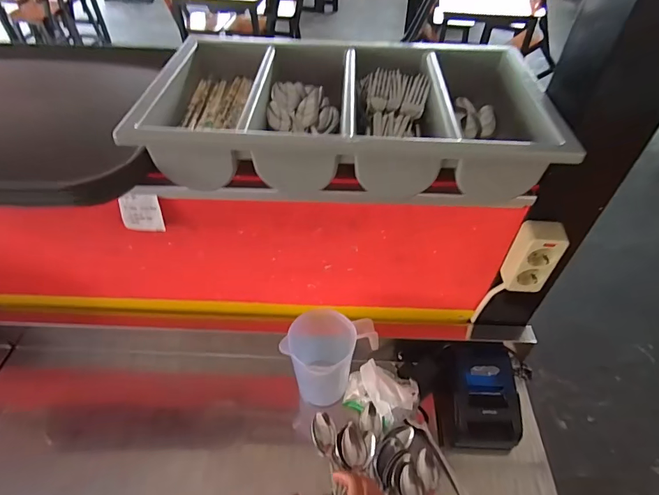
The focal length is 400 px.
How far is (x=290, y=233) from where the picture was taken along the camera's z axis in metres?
0.617

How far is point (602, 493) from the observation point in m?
1.399

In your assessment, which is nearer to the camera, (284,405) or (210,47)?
(210,47)

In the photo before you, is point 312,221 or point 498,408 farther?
point 498,408

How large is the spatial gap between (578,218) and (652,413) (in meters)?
1.613

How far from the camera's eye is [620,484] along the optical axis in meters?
1.412

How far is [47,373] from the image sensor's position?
0.820 metres

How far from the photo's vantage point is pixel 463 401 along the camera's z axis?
67.9 cm

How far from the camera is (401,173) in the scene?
472mm

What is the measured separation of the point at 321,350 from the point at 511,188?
0.428m

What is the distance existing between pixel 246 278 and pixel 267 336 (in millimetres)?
212

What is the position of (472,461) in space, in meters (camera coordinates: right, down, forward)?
(0.257, 0.382, 0.715)

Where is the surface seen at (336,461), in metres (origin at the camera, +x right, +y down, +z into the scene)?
(0.011, 0.354, 0.668)

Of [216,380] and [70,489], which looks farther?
[216,380]

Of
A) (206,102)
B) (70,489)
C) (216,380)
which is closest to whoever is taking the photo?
(206,102)

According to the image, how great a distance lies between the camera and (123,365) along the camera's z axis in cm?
84.8

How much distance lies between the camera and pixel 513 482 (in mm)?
689

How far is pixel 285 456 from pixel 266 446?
0.141ft

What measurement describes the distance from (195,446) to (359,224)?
0.496 metres

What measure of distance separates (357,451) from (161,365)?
17.58 inches

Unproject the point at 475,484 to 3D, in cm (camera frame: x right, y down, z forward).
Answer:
(25.6, 41.3, 69.9)

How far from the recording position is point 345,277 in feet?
2.248

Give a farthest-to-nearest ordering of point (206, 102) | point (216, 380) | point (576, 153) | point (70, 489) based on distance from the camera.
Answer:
1. point (216, 380)
2. point (70, 489)
3. point (206, 102)
4. point (576, 153)
